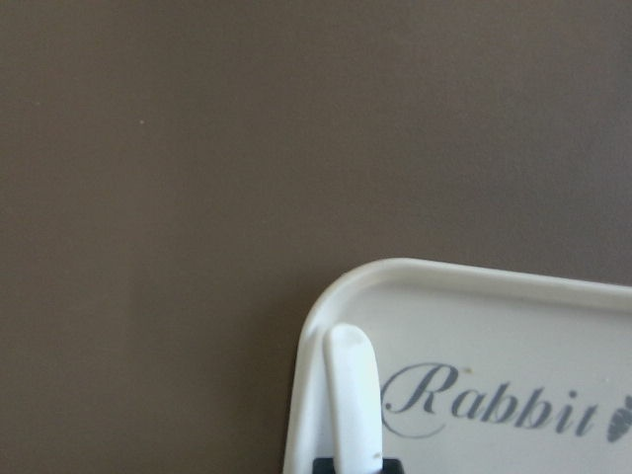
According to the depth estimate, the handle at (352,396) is 14 centimeters from the camera.
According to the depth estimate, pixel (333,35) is 17 centimeters from the camera.
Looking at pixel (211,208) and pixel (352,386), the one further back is pixel (211,208).
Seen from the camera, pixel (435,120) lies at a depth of 17 centimeters.
